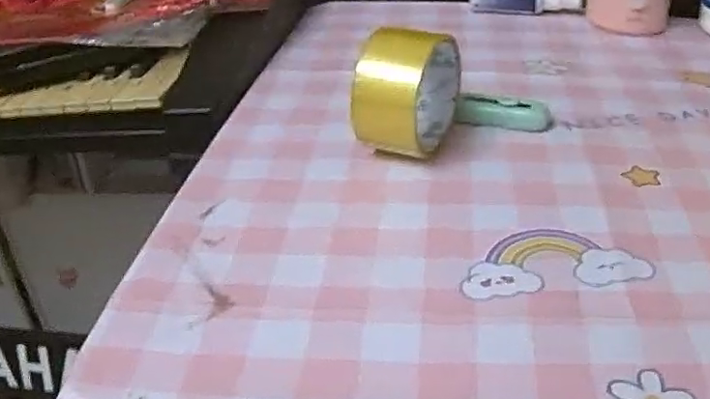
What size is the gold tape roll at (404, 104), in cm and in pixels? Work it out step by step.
Actual span ≈ 8.1 cm
Edge pixels: (395, 155), (414, 29)
Apparent span = √((414 − 395)² + (155 − 29)²) = 127 px
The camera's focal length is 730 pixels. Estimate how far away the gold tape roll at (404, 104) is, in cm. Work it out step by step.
Distance = focal length × actual span ÷ apparent span = 730 × 8.1 ÷ 127 = 46.6 cm
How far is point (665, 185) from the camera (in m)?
0.447
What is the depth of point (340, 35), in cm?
68.6
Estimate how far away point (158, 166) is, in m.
1.035
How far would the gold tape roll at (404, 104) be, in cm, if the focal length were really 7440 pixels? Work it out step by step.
Distance = focal length × actual span ÷ apparent span = 7440 × 8.1 ÷ 127 = 474.5 cm
